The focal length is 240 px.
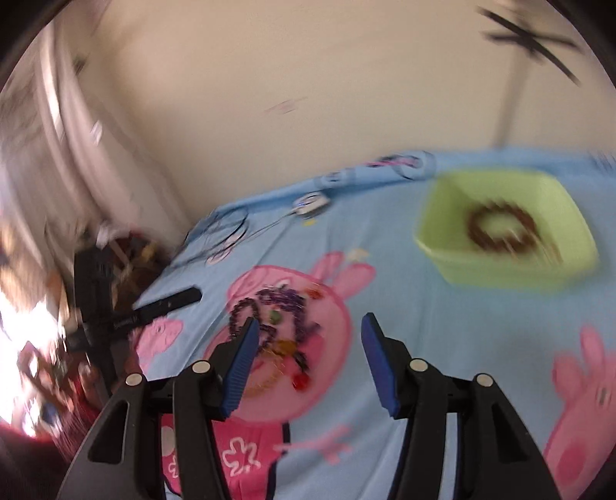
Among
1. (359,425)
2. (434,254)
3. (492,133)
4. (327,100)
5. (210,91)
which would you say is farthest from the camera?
(210,91)

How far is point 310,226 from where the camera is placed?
0.405m

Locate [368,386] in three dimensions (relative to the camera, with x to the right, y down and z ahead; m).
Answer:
(0.045, 0.096, 0.161)

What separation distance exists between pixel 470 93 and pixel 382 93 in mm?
157

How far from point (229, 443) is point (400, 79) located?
53.7cm

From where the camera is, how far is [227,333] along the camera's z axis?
11.15 inches

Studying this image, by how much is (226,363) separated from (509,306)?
0.210 m

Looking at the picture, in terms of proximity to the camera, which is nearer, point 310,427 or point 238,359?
point 238,359

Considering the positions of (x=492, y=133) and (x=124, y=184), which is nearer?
(x=492, y=133)

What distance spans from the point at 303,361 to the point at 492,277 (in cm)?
18.2

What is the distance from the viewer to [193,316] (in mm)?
350

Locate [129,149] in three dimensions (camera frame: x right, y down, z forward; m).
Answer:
(-0.634, -0.399, 0.577)

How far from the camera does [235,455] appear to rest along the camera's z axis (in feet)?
0.487

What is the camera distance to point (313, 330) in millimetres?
230

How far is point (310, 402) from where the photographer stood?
0.558 ft

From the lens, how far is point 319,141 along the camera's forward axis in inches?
17.00

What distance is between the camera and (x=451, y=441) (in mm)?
99

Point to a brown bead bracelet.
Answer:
(500, 227)
